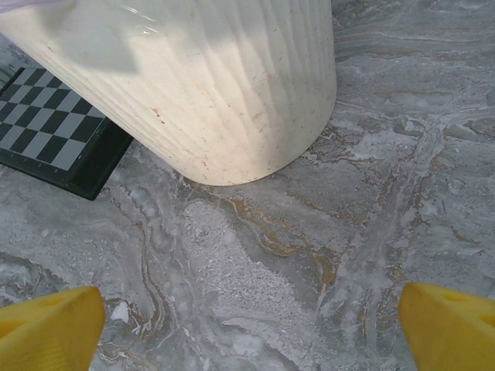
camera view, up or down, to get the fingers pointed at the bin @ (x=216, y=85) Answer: up
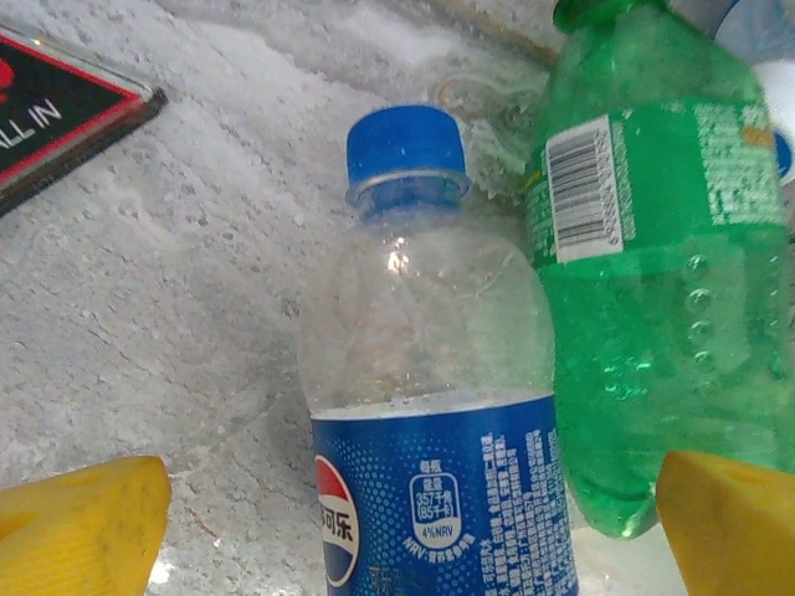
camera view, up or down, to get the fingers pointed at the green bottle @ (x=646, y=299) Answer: up
